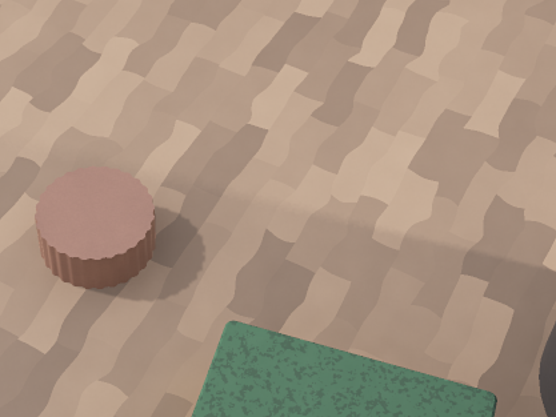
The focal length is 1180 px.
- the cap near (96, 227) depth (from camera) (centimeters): 44.3
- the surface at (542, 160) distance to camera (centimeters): 50.2
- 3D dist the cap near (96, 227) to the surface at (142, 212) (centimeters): 1.8
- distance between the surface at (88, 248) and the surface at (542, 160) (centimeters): 19.4
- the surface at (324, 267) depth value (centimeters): 46.1
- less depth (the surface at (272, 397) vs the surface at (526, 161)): surface at (272, 397)
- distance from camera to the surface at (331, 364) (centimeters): 39.6
